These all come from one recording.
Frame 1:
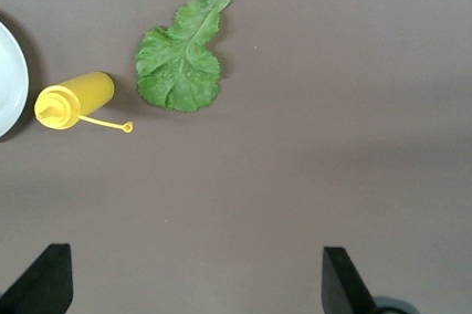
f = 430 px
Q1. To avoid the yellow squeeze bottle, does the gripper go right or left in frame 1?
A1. right

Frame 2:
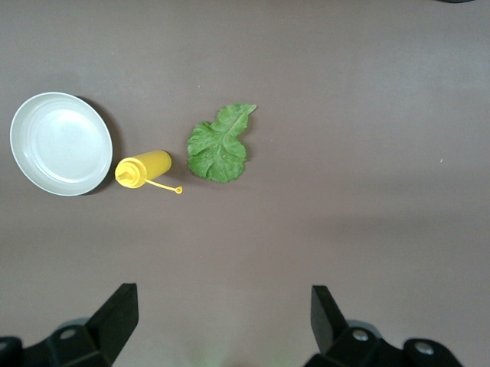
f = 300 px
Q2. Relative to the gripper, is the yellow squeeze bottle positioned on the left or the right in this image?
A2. left

